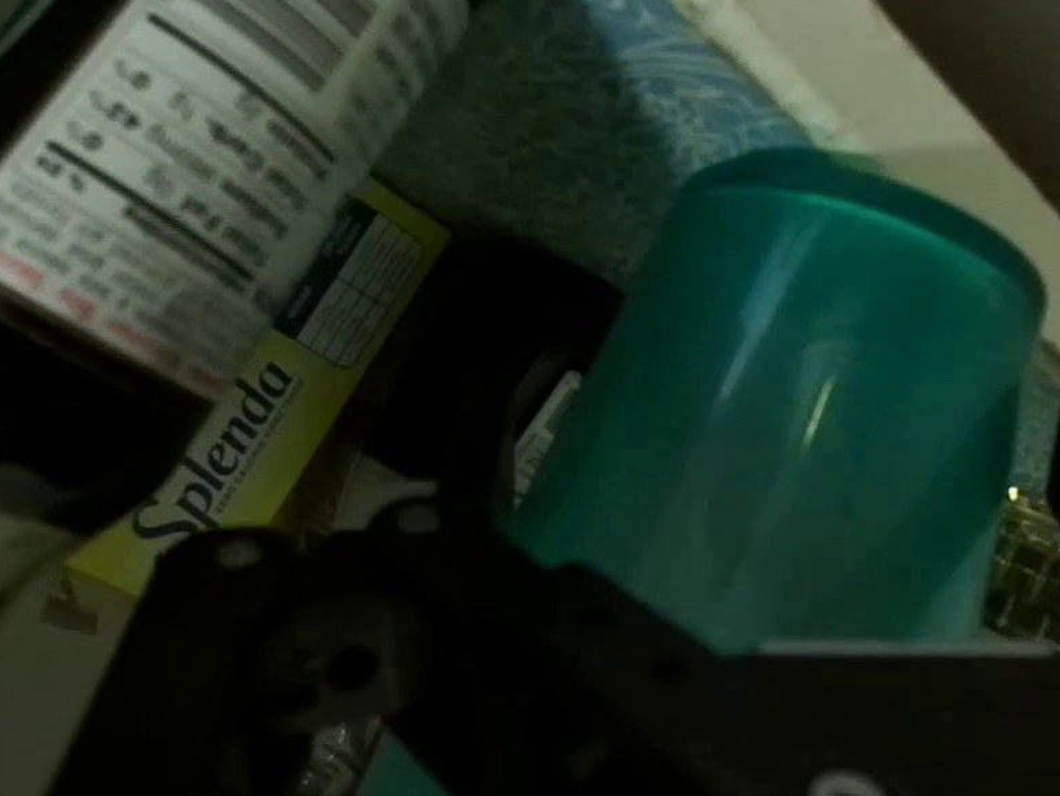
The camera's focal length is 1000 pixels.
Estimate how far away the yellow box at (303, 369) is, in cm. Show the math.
Actual span ≈ 15.3 cm
Endpoints: (129, 593), (424, 215)
Span in pixels = √((424 − 129)² + (593 − 215)²) = 479 px
Distance from the camera = focal length × actual span / span in pixels = 1000 × 15.3 / 479 = 31.9 cm
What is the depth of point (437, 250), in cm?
34.8
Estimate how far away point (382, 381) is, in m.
0.356
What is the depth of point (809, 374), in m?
0.138
